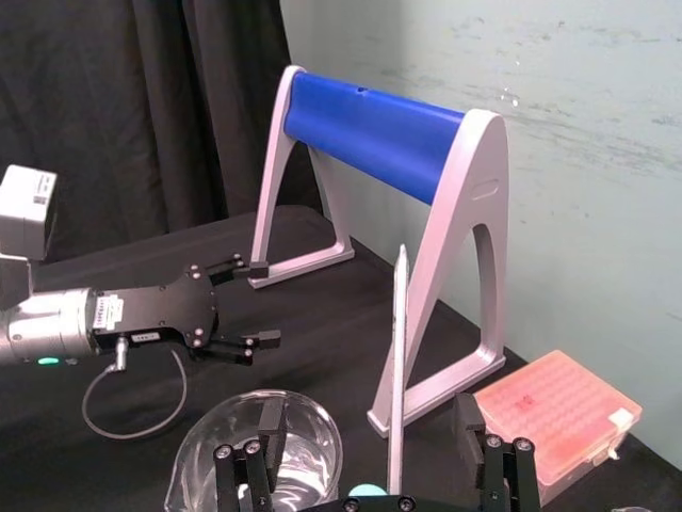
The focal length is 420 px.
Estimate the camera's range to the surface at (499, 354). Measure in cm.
43.6 centimetres
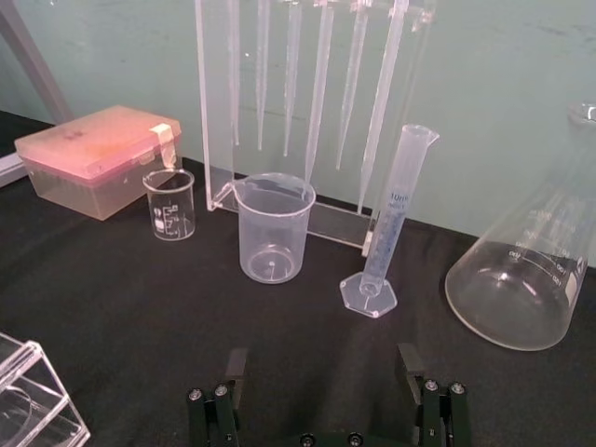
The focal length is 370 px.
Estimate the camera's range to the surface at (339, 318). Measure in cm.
25.8 centimetres
